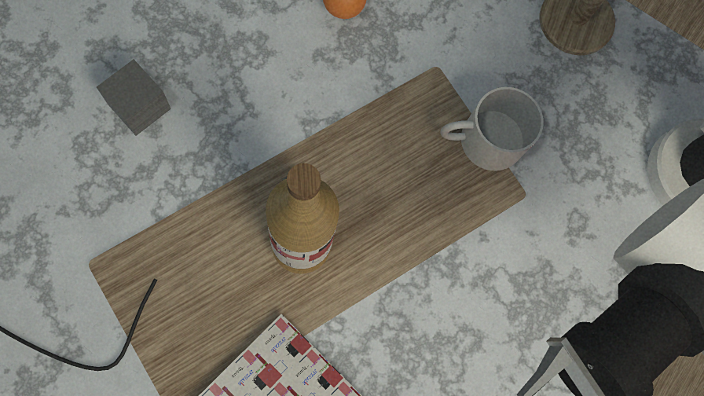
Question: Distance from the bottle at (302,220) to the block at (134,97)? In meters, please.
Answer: Around 0.333 metres, point to point.

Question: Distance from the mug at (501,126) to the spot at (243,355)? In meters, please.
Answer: Around 0.455 metres, point to point.

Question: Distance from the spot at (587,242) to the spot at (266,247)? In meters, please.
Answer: Around 0.423 metres, point to point.

